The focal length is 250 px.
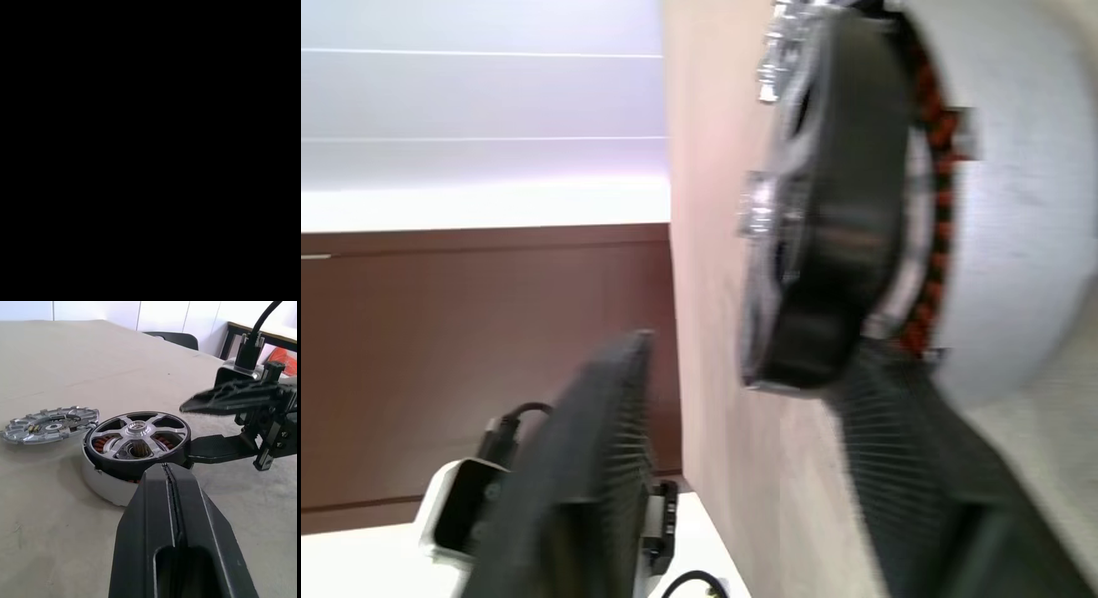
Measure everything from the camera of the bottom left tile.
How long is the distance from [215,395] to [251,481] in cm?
9.1

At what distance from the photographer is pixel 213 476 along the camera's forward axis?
213mm

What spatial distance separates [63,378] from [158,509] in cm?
32.9

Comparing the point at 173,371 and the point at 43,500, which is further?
the point at 173,371

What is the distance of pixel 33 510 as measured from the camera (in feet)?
0.511

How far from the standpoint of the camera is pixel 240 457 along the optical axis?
0.645 ft

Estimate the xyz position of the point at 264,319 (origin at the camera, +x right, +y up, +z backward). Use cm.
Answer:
(9.8, 11.1, -20.6)

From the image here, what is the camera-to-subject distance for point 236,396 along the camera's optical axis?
172 mm

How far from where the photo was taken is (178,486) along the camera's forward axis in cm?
7.3

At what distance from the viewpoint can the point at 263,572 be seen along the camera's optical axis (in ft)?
0.478

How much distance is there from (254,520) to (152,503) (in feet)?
0.470

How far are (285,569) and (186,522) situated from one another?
0.427 ft

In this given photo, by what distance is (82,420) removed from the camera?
8.58 inches

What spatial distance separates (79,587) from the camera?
0.123 meters

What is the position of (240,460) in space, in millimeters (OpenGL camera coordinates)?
(90, -11, -241)

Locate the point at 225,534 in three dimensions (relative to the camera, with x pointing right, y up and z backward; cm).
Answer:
(2.0, -2.2, -6.2)

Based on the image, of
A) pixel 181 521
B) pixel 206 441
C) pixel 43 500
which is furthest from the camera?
pixel 206 441

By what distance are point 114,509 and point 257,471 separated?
0.143 metres

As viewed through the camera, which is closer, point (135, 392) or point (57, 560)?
point (57, 560)

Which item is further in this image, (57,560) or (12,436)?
(12,436)

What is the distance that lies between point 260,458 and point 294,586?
94 mm

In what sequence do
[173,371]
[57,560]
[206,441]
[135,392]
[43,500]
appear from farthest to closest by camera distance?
[173,371] > [135,392] > [206,441] > [43,500] > [57,560]

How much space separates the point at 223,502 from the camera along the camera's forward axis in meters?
0.189
